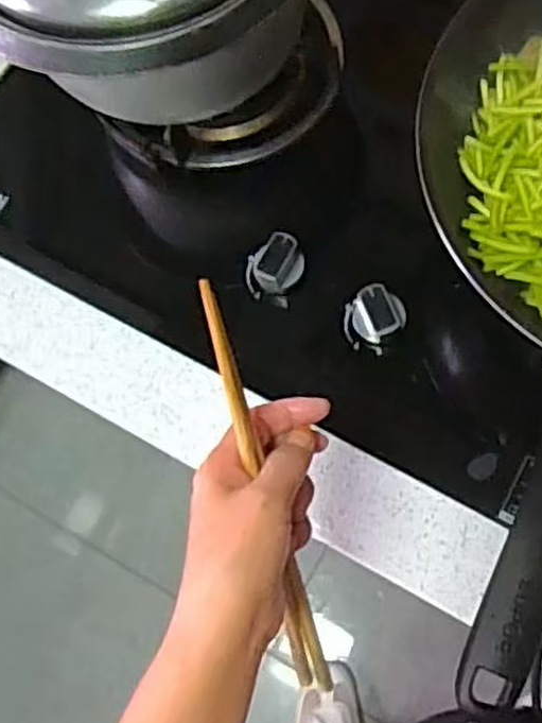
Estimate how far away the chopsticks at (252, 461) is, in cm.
40.8
